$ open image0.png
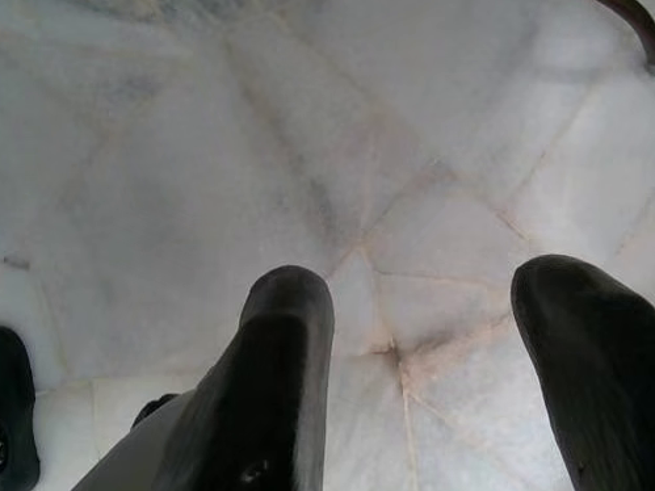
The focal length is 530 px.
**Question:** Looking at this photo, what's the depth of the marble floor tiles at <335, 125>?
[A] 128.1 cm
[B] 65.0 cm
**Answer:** B

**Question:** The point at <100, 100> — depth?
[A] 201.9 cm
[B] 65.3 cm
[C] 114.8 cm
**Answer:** B

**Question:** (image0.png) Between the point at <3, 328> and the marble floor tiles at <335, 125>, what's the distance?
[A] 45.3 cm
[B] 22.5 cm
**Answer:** A

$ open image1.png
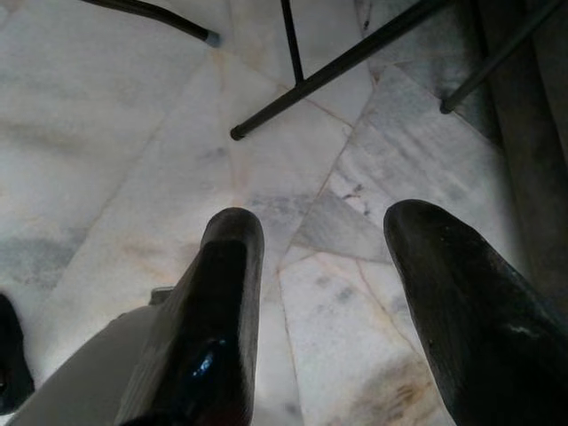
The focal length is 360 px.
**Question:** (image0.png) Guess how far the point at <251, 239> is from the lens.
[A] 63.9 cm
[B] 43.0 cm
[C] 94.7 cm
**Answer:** A

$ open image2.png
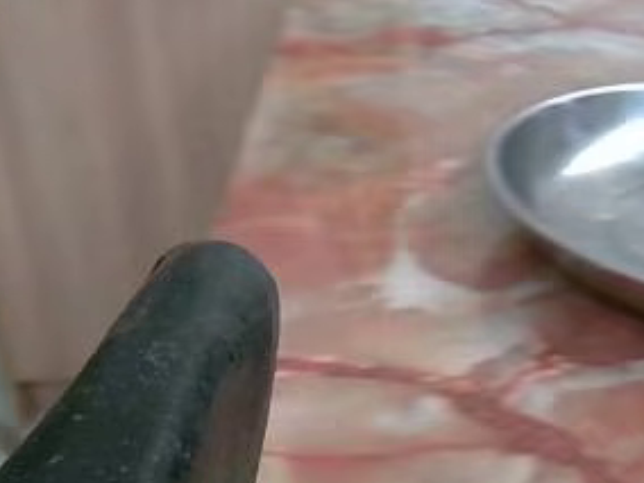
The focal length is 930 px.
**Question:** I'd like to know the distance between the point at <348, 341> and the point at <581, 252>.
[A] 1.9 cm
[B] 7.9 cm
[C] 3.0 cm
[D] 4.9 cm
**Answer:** B

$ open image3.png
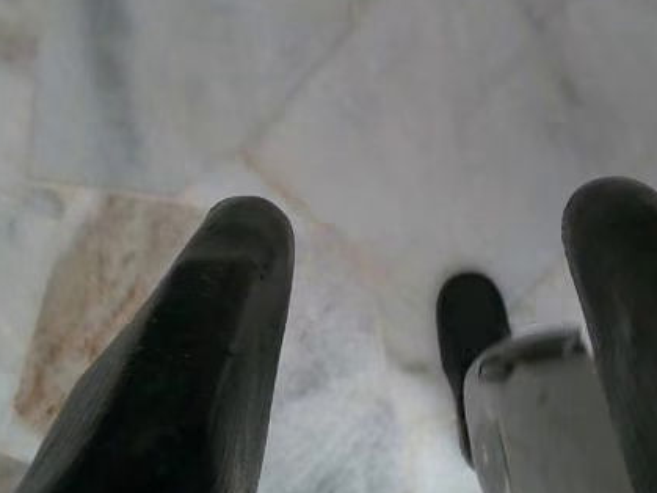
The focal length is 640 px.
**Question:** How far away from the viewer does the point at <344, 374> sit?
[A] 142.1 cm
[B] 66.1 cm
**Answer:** B

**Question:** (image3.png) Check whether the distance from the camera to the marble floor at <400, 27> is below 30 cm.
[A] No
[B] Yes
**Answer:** A

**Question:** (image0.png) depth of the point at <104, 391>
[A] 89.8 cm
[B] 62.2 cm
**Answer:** B

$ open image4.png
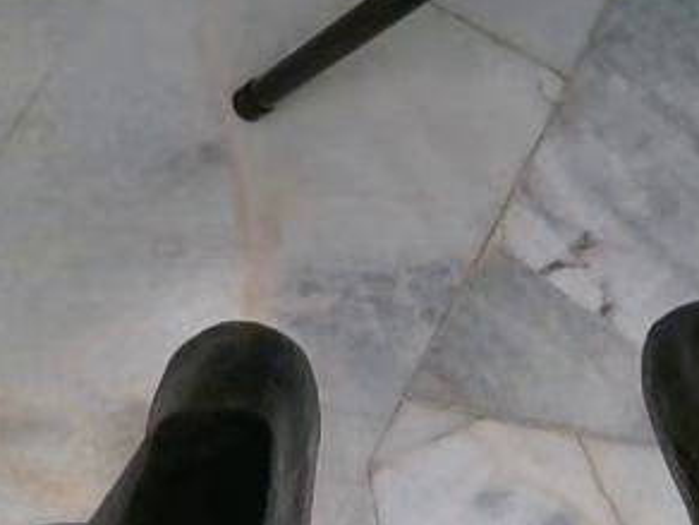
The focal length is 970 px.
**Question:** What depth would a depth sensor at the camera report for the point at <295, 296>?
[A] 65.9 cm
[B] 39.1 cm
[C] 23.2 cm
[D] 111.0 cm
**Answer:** A

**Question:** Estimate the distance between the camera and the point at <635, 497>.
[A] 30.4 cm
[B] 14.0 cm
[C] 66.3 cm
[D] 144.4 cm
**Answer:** C

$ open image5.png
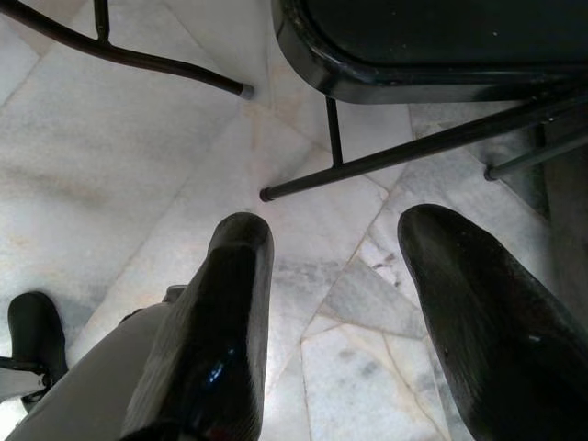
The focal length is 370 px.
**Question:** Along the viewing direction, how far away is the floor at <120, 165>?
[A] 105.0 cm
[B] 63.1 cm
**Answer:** B

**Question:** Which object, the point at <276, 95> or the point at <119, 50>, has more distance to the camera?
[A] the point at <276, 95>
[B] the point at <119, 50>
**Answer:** A

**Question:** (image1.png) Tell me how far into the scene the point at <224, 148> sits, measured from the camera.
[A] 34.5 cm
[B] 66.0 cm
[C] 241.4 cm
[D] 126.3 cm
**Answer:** B

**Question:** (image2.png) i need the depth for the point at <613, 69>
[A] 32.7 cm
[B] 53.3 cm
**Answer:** B

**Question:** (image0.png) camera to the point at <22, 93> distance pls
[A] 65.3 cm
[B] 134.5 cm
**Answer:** A

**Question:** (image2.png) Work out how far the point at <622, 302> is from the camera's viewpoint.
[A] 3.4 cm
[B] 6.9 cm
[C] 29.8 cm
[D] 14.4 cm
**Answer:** C

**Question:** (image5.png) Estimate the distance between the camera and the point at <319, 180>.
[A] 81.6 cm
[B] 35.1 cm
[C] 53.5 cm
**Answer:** C

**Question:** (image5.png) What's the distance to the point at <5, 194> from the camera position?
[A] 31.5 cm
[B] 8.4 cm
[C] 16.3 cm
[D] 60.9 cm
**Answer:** D

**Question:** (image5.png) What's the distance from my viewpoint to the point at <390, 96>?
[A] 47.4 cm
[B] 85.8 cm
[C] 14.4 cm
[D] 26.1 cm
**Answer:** D

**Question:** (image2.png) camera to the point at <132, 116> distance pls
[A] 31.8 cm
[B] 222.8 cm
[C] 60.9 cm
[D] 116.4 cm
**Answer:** D

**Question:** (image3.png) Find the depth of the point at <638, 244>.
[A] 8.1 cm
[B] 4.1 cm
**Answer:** A

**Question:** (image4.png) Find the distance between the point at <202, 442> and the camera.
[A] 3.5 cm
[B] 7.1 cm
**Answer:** B

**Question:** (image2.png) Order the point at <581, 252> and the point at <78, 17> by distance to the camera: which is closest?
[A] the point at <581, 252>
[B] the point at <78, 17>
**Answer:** A

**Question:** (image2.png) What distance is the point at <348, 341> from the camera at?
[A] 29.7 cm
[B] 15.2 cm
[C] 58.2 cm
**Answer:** A

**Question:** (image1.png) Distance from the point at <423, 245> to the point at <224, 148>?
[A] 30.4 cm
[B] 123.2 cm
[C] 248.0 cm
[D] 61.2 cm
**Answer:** D

